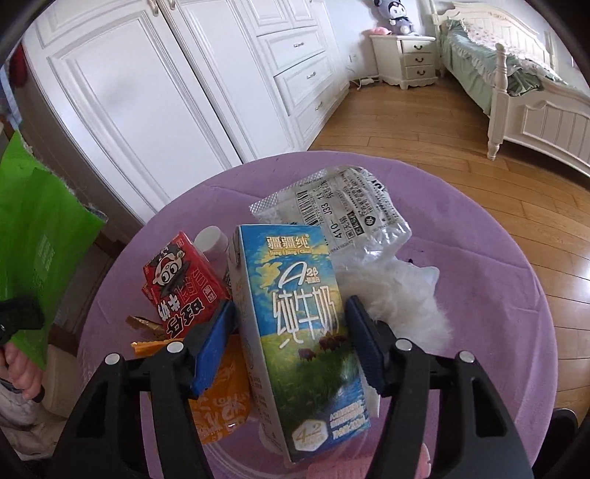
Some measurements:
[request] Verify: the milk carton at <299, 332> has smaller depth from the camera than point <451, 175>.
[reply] yes
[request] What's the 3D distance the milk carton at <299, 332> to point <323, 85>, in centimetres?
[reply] 171.0
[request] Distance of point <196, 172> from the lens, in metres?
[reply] 0.664
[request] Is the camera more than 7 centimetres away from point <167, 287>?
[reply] yes
